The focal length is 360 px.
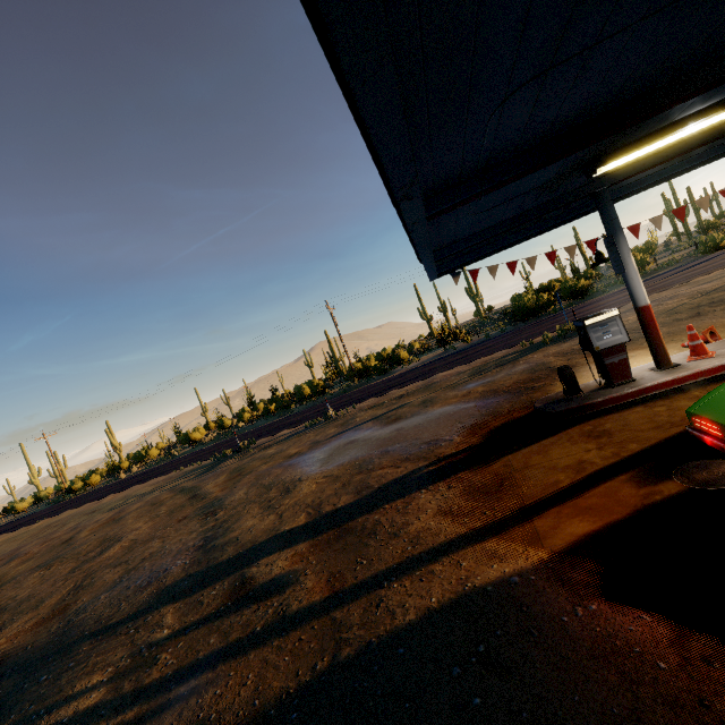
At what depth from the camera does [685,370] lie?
22.7ft

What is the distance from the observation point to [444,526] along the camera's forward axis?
525 centimetres

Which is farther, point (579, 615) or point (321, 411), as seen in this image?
point (321, 411)

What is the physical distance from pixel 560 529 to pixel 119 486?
34.3 meters

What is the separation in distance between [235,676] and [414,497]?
3.59m

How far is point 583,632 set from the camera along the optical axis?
9.60 ft

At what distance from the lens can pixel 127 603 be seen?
6996mm

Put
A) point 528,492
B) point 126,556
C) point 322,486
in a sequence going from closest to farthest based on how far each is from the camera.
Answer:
point 528,492
point 322,486
point 126,556

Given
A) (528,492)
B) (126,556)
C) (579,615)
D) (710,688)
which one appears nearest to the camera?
(710,688)

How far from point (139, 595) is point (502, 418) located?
28.4ft

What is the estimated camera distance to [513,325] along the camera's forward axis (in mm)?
28547

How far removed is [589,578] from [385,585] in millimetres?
2244

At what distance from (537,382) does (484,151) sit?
8.34 m

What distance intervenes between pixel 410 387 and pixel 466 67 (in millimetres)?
16535

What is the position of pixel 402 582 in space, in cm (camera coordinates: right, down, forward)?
(49, 266, 438)

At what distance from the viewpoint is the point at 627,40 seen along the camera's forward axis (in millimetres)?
2875

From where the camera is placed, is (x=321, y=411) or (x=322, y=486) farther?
(x=321, y=411)

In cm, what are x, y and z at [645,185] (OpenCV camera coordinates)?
(713, -447, 914)

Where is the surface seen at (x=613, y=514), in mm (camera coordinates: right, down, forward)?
(2863, 1739, 4137)

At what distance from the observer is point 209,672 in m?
4.20

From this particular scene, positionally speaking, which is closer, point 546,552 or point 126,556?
point 546,552

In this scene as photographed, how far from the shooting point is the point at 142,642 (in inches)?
213

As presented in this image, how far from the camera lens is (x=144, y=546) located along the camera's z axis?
10367mm
